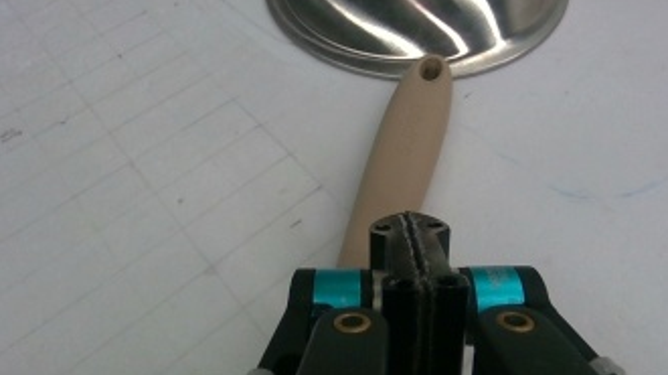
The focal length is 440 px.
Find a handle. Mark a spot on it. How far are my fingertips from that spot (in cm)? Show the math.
Where the fingertips would meet: at (395, 262), depth ≈ 11.2 cm
Handle: at (405, 148), depth ≈ 15.2 cm
Ahead = object depth − fingertip depth = 15.2 − 11.2 = 4.0 cm
Right of the fingertips ≈ 0.7 cm
Down from the fingertips ≈ -3.7 cm
Distance = √(ahead² + right² + down²) = √(4.0² + 0.7² + (-3.7)²) = 5.5 cm
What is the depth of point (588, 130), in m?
0.17
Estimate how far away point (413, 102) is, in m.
0.16
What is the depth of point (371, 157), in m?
0.15
